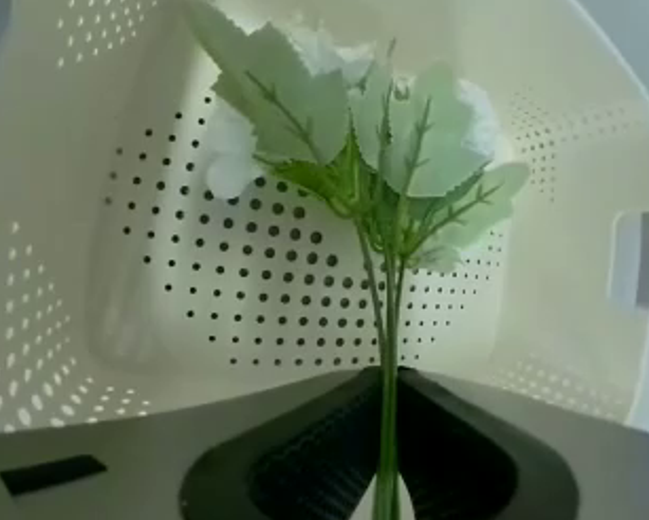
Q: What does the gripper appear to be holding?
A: Green stems of a leafy bunch
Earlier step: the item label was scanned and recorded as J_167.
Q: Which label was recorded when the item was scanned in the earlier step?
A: J_167
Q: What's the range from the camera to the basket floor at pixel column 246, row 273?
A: ~8.1 inches
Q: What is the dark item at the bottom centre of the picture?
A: Part of the gripper
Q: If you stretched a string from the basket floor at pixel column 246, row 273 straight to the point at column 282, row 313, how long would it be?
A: ~1.4 inches
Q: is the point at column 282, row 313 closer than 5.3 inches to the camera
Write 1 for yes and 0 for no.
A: 0
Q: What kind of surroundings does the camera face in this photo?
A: The camera faces the inside of a pale plastic container with many small holes.
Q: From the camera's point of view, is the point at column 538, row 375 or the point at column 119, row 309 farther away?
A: the point at column 538, row 375
